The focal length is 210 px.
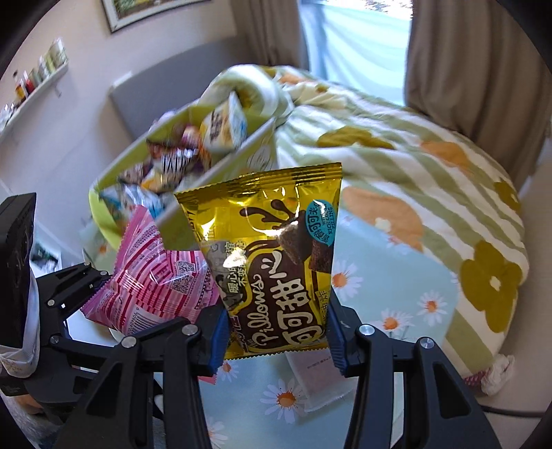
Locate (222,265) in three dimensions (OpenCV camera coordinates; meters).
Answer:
(-0.023, 0.013, 0.087)

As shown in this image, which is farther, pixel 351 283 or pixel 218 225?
pixel 351 283

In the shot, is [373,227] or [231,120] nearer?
[231,120]

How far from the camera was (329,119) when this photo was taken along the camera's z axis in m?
0.812

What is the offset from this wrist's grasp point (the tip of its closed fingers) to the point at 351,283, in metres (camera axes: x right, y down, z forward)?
(0.102, 0.031, 0.148)

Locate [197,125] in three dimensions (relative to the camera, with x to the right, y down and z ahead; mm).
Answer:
(-182, -250, 418)

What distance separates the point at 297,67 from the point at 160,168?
1.376 meters

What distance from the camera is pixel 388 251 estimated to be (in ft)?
0.967

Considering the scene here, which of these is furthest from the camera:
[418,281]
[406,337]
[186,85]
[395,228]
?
[186,85]

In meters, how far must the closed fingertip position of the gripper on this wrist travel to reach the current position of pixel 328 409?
0.199

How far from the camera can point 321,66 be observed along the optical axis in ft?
3.811

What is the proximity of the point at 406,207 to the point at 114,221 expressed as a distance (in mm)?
697

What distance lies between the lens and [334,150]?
2.059 ft

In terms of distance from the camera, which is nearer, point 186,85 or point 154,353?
point 154,353

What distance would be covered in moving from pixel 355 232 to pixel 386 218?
0.269 meters

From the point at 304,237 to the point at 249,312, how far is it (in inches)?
1.61

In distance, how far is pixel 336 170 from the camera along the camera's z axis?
8.8 cm

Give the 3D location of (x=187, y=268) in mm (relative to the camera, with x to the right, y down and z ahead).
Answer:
(-58, 22, 129)

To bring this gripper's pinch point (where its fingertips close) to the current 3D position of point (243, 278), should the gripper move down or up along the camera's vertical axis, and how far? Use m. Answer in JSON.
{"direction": "up", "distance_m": 0.018}

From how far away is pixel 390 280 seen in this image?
27.0cm

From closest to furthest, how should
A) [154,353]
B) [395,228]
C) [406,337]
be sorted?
[154,353]
[406,337]
[395,228]

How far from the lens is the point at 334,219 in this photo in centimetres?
8.7

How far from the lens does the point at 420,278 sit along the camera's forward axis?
26.2 cm

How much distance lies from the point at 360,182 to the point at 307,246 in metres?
0.590

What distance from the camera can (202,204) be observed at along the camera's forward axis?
0.087 m

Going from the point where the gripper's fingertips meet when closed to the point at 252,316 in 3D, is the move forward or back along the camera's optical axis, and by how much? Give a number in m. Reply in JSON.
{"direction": "back", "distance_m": 0.039}

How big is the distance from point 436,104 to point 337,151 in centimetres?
72.1
